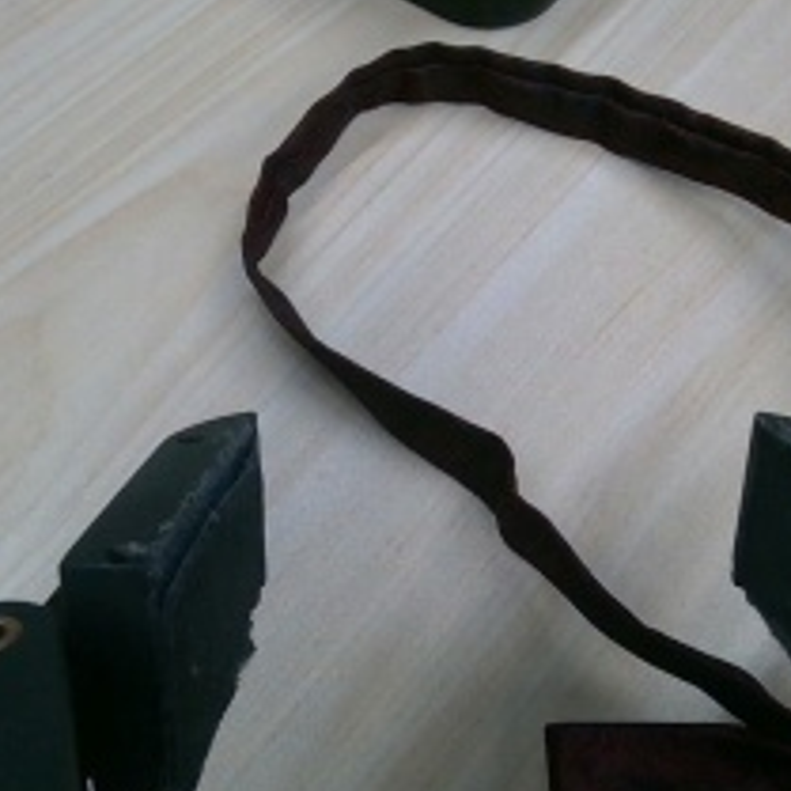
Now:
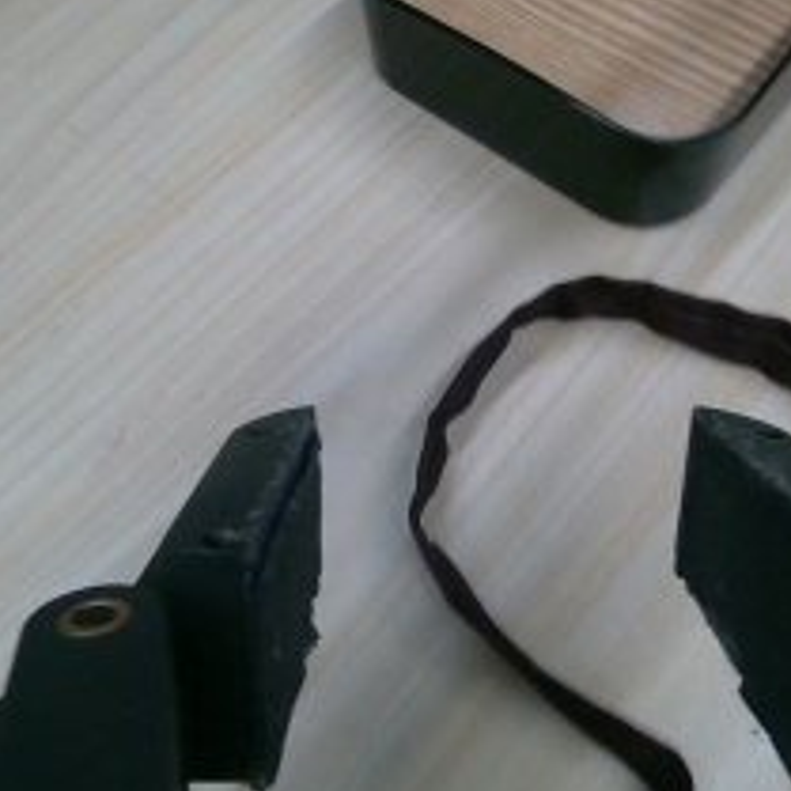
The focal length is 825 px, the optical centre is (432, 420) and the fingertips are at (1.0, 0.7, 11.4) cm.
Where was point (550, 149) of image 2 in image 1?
out of view
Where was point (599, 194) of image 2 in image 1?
[446, 2]
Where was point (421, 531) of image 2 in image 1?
[258, 274]
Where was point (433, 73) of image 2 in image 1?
out of view
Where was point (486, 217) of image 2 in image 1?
[338, 24]
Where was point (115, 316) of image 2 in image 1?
out of view
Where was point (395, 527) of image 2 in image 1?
[233, 281]
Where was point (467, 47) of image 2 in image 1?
out of view
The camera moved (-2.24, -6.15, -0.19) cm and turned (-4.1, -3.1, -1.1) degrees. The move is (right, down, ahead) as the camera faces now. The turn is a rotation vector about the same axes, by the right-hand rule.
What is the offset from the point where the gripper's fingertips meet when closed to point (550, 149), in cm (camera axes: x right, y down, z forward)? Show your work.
Match in image 1: out of view, so can't triangulate
Estimated depth ≈ 18.0 cm
Right of the camera = (x − centre x) × depth ÷ focal length = (550 − 432) × 18.0 ÷ 825 = 2.6 cm
Down from the camera = (y − centre y) × depth ÷ focal length = (149 − 420) × 18.0 ÷ 825 = -5.9 cm
From the fingertips = (right, down, depth) − fingertips = (2.6, -5.9, 18.0) − (1.0, 0.7, 11.4) = (1.6, -6.6, 6.6) cm
Between the fingers? no
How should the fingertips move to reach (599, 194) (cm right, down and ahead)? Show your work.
Match in image 1: (446, 2)
Lens distortion: small
Corrected for the turn = (446, 2) rotated by (4.1, 3.1, 1.1) degrees = (501, -76)
Shift in y = -76 − 194 = -270 px
Pixels from centre = -76 − 420 = -496 px
Depth = (focal length × move down − pixels from centre × move ahead) ÷ shift = (825 × (-6.15) − (-496) × (-0.19)) ÷ (-270) = (-5073.75 − 94.24) ÷ (-270) = -5167.99 ÷ (-270) = 19.1 cm
Right of the camera = (x − centre x) × depth ÷ focal length = (599 − 432) × 19.1 ÷ 825 = 3.9 cm
Down from the camera = (y − centre y) × depth ÷ focal length = (194 − 420) × 19.1 ÷ 825 = -5.2 cm
From the fingertips = (right, down, depth) − fingertips = (3.9, -5.2, 19.1) − (1.0, 0.7, 11.4) = (2.9, -5.9, 7.7) cm
Between the fingers? no
